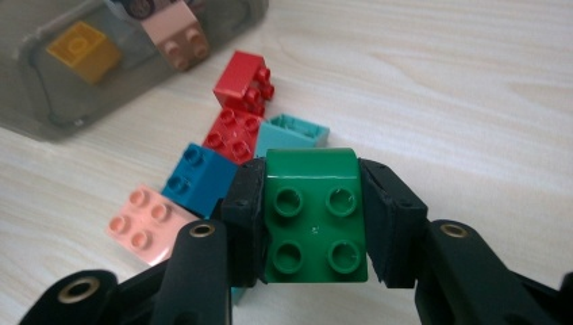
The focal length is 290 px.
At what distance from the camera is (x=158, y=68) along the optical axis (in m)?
0.208

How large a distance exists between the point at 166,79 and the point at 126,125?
0.144ft

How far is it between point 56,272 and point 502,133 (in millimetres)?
273

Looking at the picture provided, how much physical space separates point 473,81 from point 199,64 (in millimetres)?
189

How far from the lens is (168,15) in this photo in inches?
7.40

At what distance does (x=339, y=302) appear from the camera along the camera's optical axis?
0.146 m

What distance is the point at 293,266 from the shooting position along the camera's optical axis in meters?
0.090

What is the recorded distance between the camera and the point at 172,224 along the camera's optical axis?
153 mm

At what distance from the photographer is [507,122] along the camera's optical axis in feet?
0.567

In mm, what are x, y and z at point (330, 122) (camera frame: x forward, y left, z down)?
(186, -29, -26)

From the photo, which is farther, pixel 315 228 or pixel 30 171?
pixel 30 171

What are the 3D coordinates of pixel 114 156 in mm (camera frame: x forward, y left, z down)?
(196, 115, -5)

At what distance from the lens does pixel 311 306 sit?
147 millimetres

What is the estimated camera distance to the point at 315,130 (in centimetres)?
17.5

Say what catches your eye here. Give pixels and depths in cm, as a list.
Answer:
- pink brick (183, 35): 18.9 cm
- green brick (314, 211): 9.2 cm

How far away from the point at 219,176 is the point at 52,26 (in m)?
0.233

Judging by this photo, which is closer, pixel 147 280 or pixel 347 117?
pixel 147 280

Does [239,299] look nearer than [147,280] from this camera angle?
No
